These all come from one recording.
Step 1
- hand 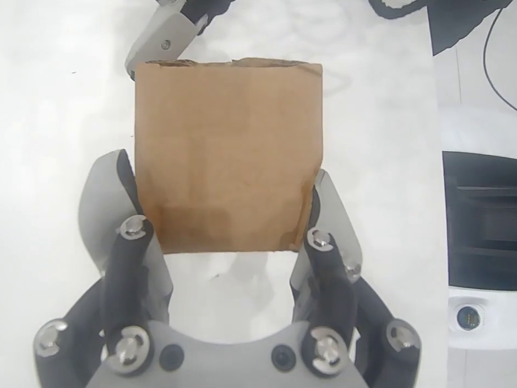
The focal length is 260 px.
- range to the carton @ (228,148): 5 in
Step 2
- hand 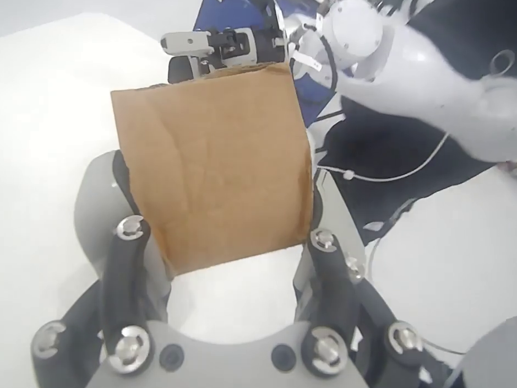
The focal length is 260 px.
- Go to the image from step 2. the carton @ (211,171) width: 3 in
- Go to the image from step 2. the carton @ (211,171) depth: 4 in
